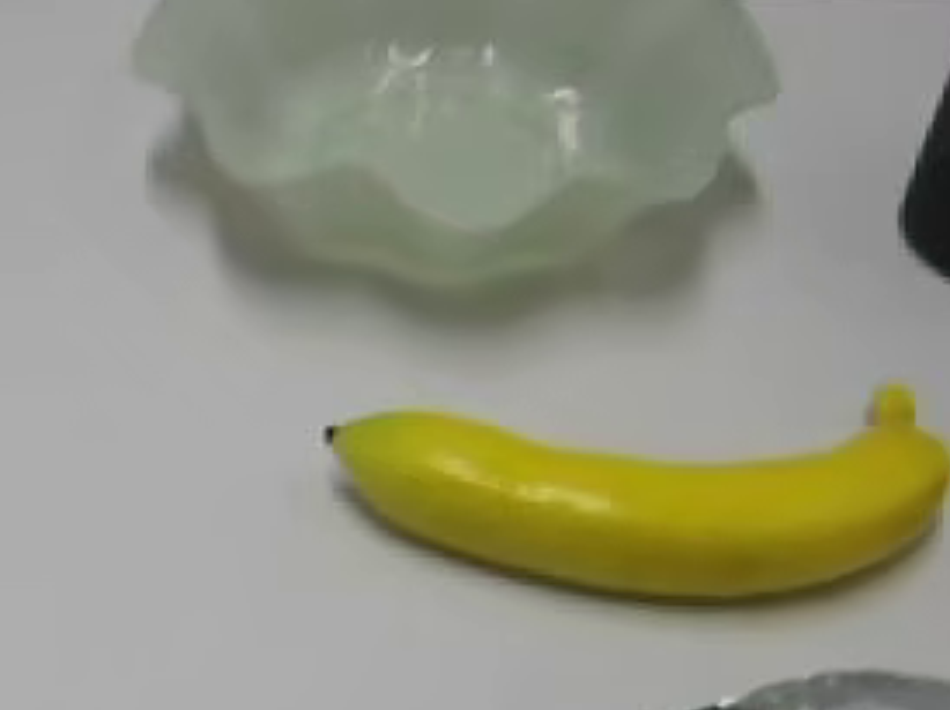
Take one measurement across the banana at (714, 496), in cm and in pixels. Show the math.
Actual span ≈ 16.0 cm
Edges: (384, 515), (948, 484)
Apparent span = √((948 − 384)² + (515 − 484)²) = 565 px
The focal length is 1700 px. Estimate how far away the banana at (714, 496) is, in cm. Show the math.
Depth = focal length × actual span / apparent span = 1700 × 16.0 / 565 = 48.1 cm
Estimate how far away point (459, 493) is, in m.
0.47
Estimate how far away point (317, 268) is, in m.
0.58
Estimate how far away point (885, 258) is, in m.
0.59
